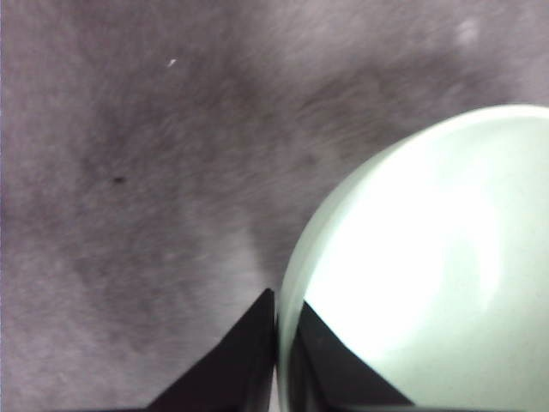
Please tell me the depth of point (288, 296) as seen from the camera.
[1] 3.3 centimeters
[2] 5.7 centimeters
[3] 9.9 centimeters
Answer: [3] 9.9 centimeters
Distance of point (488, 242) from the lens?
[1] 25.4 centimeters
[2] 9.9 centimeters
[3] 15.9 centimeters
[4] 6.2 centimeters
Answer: [3] 15.9 centimeters
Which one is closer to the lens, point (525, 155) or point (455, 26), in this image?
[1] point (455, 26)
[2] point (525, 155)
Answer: [2] point (525, 155)
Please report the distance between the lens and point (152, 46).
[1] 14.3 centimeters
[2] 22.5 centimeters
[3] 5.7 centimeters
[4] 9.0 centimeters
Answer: [1] 14.3 centimeters
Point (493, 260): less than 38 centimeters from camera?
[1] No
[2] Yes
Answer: [2] Yes
